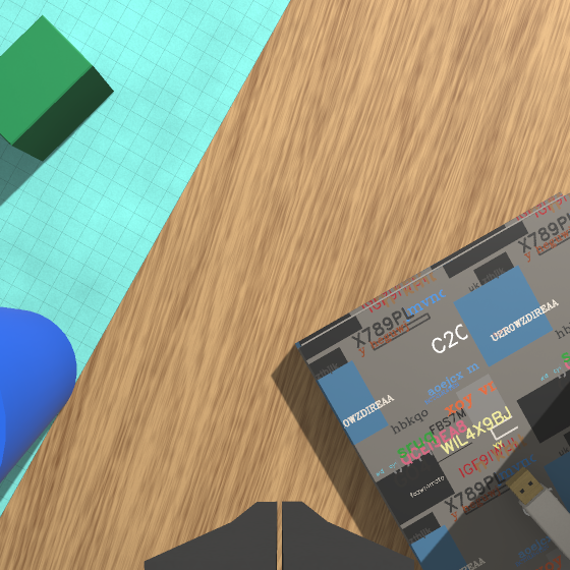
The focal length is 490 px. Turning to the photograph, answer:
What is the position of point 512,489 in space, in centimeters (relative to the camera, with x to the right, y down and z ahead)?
(10.7, 9.6, 23.1)

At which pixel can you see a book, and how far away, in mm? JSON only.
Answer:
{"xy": [463, 393], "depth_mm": 235}

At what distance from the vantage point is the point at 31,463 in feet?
0.805

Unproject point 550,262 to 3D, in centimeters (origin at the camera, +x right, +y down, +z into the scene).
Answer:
(12.8, -1.1, 23.5)

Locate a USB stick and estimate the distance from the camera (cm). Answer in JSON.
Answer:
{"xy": [543, 508], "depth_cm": 23.0}

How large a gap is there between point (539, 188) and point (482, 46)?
0.258 feet

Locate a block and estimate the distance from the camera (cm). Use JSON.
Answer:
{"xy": [46, 90], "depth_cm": 21.0}

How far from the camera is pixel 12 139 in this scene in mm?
210

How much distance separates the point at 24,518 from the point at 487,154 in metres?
0.298

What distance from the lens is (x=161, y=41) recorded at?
0.794ft

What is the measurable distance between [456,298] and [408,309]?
0.024m

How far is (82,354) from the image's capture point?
244 millimetres

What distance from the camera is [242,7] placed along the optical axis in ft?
0.798

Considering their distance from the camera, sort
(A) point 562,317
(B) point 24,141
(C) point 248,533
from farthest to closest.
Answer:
(A) point 562,317 > (B) point 24,141 > (C) point 248,533

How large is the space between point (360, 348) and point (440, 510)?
0.088 m

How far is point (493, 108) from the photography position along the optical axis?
251mm

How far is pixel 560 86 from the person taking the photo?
252 mm

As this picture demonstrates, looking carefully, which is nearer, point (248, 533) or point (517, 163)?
point (248, 533)

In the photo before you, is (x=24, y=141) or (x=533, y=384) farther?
(x=533, y=384)

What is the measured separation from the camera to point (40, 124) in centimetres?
21.5
